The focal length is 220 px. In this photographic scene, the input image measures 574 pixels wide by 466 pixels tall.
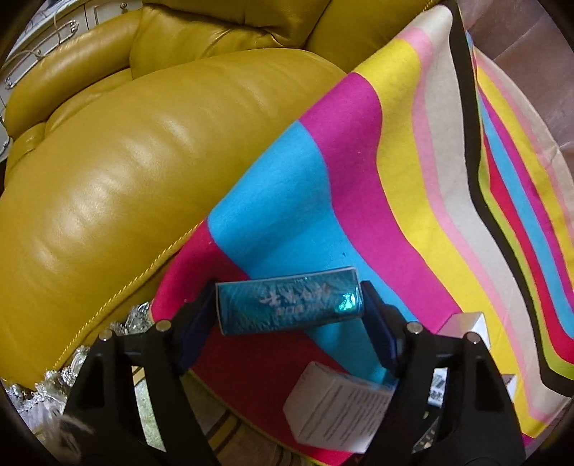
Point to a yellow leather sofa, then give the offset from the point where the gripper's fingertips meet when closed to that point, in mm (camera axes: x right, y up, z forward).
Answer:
(144,161), offset (-93, 76, -15)

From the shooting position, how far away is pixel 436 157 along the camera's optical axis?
0.173 metres

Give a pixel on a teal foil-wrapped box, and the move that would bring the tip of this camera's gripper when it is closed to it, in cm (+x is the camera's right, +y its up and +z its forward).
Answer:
(287, 305), offset (0.0, -0.1, -3.6)

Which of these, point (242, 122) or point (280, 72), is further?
point (280, 72)

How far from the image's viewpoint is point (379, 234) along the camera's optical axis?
0.513 feet

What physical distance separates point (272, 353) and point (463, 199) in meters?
0.252

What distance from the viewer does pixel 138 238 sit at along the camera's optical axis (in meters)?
0.110

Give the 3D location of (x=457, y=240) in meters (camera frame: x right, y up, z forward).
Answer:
(0.170, -0.015, 0.174)

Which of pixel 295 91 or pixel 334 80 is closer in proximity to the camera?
pixel 295 91

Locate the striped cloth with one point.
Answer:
[359, 161]

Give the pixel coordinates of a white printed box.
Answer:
(334, 405)

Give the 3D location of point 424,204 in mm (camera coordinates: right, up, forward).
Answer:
(126, 20, 175)

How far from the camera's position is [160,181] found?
0.118 metres

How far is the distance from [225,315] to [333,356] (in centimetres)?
7.3

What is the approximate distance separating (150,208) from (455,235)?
0.260 meters

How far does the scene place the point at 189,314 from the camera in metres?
0.080

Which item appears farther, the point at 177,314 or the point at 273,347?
the point at 273,347

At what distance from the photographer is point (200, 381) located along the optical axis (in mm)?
96

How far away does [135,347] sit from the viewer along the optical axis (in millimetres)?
61

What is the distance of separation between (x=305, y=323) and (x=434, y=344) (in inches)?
2.29

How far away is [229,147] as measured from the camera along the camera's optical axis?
0.140 meters
